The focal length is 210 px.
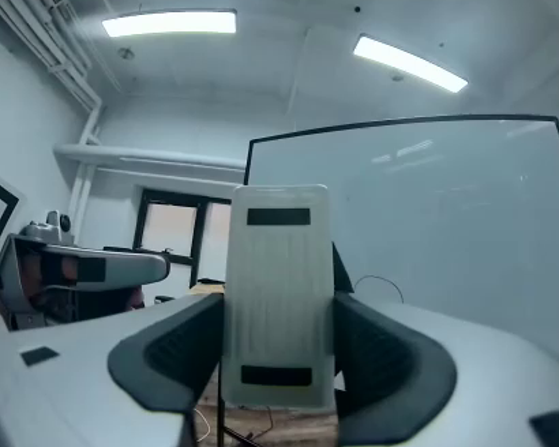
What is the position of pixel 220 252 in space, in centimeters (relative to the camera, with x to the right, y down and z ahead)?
(-74.6, 37.9, 256.5)

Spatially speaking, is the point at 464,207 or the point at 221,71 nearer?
the point at 464,207

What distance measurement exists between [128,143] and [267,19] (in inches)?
85.06

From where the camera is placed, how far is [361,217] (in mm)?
609

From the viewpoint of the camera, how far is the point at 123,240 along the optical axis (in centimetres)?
219.1

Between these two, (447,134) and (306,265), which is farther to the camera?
(447,134)

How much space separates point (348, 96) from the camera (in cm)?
230.4

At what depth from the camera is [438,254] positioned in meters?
0.498

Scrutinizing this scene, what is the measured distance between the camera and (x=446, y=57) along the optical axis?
5.054ft

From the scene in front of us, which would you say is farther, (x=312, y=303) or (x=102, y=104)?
(x=102, y=104)

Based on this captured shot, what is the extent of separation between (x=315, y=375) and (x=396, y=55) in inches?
81.83

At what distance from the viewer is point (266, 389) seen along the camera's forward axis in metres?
0.086

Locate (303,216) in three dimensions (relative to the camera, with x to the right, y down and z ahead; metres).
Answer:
(0.011, -0.003, 0.096)

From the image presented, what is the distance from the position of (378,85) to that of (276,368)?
2.897 metres

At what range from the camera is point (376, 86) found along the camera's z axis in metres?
2.076

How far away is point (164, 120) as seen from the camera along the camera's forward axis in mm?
2232

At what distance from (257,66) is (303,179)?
2.059 meters
